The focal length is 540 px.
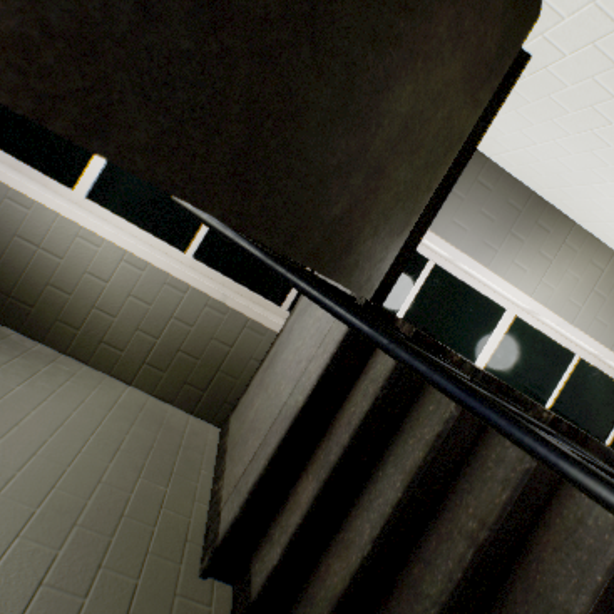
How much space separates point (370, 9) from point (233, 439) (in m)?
2.97

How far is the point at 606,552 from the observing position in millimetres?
1443

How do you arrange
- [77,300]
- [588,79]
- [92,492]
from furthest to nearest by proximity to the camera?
[77,300] > [92,492] > [588,79]

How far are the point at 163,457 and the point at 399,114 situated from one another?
268 centimetres

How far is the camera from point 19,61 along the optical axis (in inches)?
26.2

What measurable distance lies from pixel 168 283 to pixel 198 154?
330 centimetres

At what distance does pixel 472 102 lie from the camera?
6.96 feet

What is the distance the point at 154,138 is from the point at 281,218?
0.50m

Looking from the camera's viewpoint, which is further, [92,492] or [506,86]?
[92,492]

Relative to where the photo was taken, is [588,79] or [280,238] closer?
[280,238]

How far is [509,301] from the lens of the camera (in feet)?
15.2

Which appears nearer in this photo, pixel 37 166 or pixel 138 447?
pixel 138 447

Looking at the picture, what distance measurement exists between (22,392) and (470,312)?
11.1ft

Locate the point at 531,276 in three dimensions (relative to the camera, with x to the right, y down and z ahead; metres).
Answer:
(1.97, -0.27, 4.45)

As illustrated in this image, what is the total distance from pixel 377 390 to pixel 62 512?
4.94ft

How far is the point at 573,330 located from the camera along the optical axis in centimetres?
454

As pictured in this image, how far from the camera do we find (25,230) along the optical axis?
404 centimetres

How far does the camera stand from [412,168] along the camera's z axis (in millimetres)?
1941

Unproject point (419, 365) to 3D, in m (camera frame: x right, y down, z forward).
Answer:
(0.26, 0.13, 1.20)

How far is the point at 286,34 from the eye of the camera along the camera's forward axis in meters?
1.00

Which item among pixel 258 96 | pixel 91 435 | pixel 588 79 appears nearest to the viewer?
pixel 258 96

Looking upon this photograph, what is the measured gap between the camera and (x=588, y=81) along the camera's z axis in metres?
2.48

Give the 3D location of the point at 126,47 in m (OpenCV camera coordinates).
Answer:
(-0.24, -0.35, 0.76)
